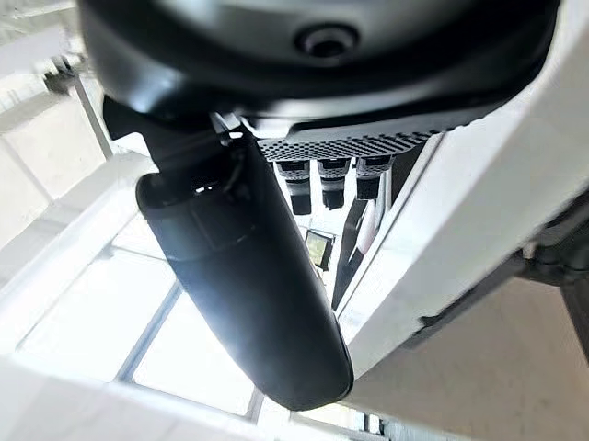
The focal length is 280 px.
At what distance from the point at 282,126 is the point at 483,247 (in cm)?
22.6

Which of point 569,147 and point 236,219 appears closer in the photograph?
point 236,219

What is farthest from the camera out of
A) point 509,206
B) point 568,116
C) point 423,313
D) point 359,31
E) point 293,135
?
point 423,313

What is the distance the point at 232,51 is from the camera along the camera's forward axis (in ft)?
0.15

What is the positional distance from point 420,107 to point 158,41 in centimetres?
4.8

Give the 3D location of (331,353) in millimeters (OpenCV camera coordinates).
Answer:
(12, 37, 84)

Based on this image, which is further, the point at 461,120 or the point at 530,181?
the point at 530,181

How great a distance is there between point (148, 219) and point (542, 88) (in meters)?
0.19

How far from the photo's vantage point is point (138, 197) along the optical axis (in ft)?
0.21

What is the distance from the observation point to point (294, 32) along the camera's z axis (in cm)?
4.4

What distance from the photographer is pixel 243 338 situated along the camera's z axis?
75 mm

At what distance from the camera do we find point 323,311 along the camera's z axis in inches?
3.16

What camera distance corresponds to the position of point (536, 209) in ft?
0.61

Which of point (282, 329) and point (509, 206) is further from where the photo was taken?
point (509, 206)

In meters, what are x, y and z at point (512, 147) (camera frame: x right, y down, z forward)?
(0.128, -0.049, 0.163)

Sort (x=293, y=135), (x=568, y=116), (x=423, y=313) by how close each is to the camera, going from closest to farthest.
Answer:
1. (x=293, y=135)
2. (x=568, y=116)
3. (x=423, y=313)

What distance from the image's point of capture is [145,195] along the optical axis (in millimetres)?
61

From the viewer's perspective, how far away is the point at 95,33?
45 mm

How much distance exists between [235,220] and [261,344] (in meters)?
0.04

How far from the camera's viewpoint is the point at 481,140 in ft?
0.59

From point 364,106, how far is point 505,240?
0.711ft

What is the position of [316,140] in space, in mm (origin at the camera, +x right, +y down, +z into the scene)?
(6, -23, 71)

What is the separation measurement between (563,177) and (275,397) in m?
0.20
